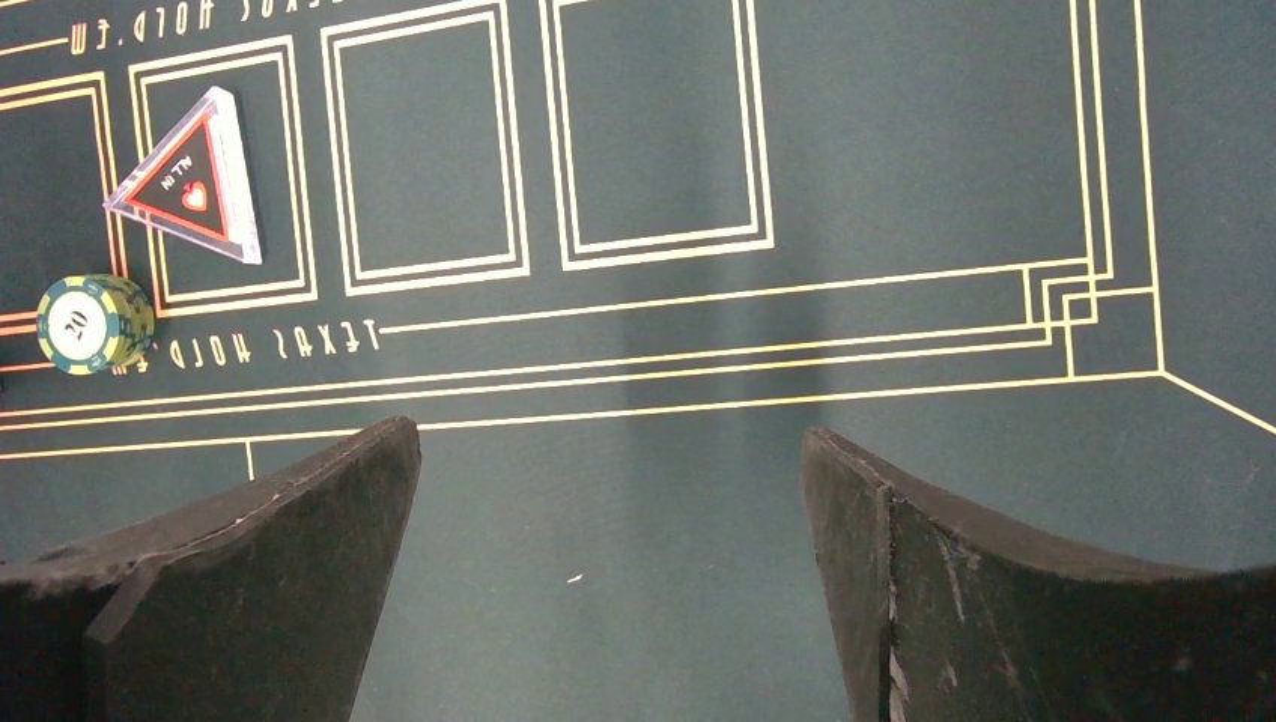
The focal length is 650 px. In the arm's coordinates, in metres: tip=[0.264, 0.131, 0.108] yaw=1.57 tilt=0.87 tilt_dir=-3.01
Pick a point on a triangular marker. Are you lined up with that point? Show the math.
Triangular marker: pixel (184, 194)
Going straight down, the gripper lands at: (659, 401)
Gap right in the picture ~ -0.192 m
Gap up in the picture ~ 0.085 m
Picture right, in the arm's axes = (cos(yaw), sin(yaw)) = (cos(1.57), sin(1.57)) = (0.001, 1.000)
Picture up, in the arm's axes = (-sin(yaw), cos(yaw)) = (-1.000, 0.001)
Move = gap right * picture right + gap up * picture up = -0.192 * (0.001, 1.000) + 0.085 * (-1.000, 0.001) = (-0.085, -0.192) m
New position = tip + move = (0.264, 0.131) + (-0.085, -0.192) = (0.179, -0.061) m
Length of the move = sqrt((-0.085)**2 + (-0.192)**2) = 0.210 m
Lined up (within 0.02 m)? 0.210 >= 0.02, so no
